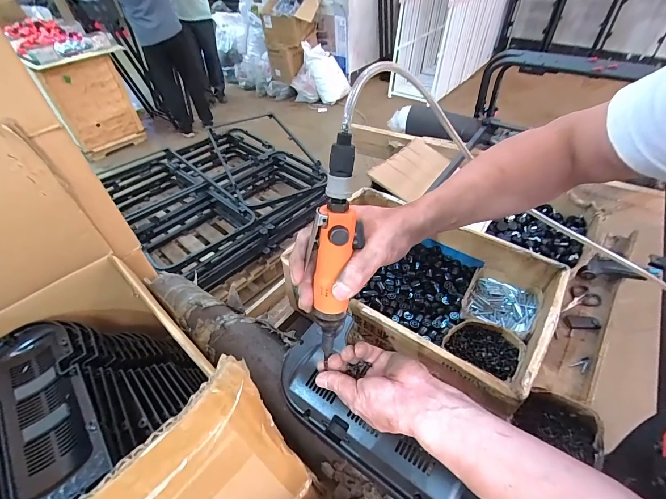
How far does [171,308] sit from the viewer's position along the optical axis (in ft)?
2.047

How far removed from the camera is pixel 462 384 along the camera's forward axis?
56.7cm

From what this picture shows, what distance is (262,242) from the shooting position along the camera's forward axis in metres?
1.620

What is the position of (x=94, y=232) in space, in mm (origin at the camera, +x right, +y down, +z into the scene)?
(-419, -29, 580)

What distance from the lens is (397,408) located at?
0.350 metres

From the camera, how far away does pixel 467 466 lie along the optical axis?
306 mm

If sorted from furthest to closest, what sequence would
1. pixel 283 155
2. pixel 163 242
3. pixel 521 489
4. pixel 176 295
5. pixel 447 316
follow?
pixel 283 155, pixel 163 242, pixel 447 316, pixel 176 295, pixel 521 489

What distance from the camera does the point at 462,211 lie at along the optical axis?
382mm

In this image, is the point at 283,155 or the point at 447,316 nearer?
the point at 447,316

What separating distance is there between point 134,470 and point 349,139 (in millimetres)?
261

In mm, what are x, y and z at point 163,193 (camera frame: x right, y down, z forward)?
(-1103, -368, 2149)

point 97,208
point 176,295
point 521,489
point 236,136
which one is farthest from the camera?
point 236,136

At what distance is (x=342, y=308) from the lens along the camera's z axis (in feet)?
1.173

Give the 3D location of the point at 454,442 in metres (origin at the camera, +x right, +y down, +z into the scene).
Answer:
(0.117, 0.187, 0.319)

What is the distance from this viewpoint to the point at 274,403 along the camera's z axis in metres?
0.504

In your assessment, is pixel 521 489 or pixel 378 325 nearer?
pixel 521 489

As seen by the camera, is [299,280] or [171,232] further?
[171,232]

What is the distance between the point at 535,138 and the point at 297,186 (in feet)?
5.822

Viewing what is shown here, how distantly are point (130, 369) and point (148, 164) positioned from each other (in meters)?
1.862

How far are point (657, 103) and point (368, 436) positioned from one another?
0.450 m

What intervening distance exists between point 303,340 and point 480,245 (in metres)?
0.486

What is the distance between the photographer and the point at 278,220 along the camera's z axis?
1640 millimetres

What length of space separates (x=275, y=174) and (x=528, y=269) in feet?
5.516
